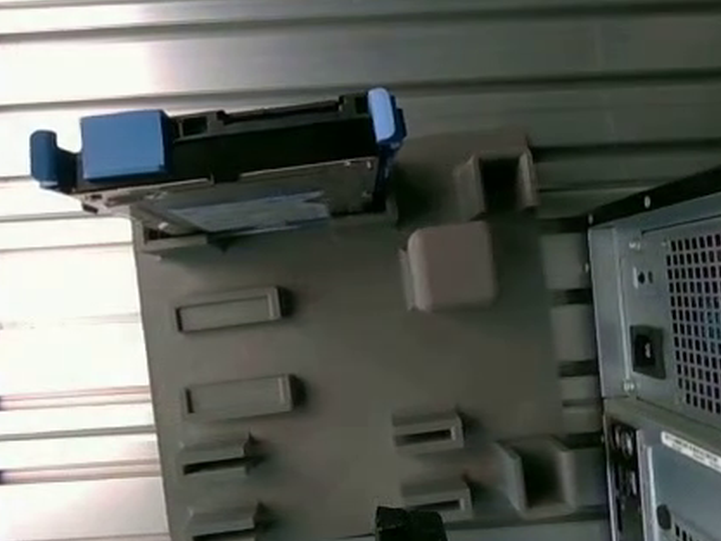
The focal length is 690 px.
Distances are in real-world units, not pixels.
Calculate the distance from the spot at pixel (x=623, y=451) to the spot at pixel (x=621, y=512). Round it. -> 3 cm
What's the distance from my viewpoint to the spot at pixel (x=417, y=92)? Round it. -> 38 cm
What is the depth value of the spot at pixel (x=358, y=222)? Round it. -> 34 cm
Say the depth of the spot at pixel (x=623, y=451). Round it. -> 34 cm
In three-dimensional space, how far apart are the spot at pixel (x=249, y=92) and the spot at pixel (x=113, y=152)? Round it. -> 17 cm
Distance, the spot at pixel (x=358, y=222) to the spot at pixel (x=417, y=92)? Round it. -> 9 cm
the depth at the spot at pixel (x=621, y=512)? Round it. -> 35 cm
how far away is the spot at pixel (x=249, y=92) from the camera in this shot
Round it. -> 38 cm
